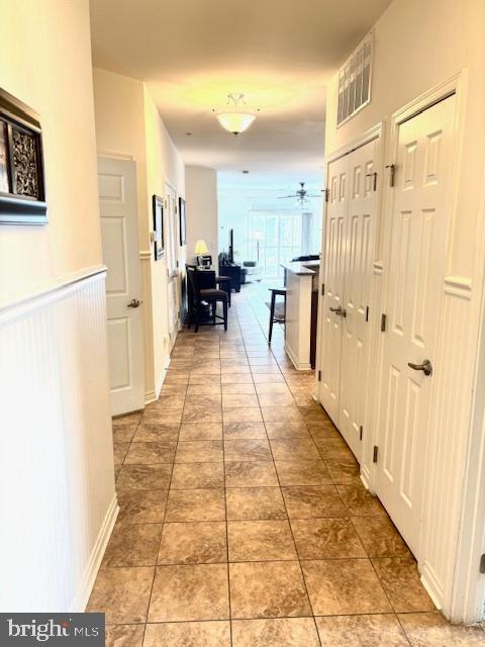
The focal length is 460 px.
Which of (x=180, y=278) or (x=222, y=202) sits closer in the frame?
(x=180, y=278)

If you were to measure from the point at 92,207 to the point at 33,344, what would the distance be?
93 cm

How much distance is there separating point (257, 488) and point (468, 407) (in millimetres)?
1451

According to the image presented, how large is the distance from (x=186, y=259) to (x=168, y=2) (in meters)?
6.40

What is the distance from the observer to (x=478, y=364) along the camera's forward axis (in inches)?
61.3

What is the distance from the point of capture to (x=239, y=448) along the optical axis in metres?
3.19

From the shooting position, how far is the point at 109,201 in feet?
11.2

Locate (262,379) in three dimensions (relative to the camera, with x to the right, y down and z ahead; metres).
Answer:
(0.20, 0.57, 4.67)

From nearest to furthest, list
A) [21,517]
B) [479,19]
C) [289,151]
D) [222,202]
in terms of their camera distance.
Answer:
1. [21,517]
2. [479,19]
3. [289,151]
4. [222,202]

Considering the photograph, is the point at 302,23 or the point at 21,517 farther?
the point at 302,23

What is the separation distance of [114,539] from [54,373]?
1126mm

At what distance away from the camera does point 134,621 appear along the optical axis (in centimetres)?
174

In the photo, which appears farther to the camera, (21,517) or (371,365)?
(371,365)

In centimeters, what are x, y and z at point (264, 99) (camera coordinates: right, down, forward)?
(19, -199, 405)

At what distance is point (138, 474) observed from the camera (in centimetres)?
283

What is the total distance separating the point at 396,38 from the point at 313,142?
384 centimetres

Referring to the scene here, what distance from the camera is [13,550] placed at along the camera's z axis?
1177 millimetres

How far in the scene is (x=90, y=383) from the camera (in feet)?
6.46

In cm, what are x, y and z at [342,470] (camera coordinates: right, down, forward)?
(63, 93, 287)

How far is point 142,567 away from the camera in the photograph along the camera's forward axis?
203 centimetres

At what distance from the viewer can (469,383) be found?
1592 millimetres

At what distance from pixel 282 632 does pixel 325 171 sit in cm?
311

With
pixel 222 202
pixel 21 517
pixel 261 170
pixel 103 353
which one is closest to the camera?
pixel 21 517
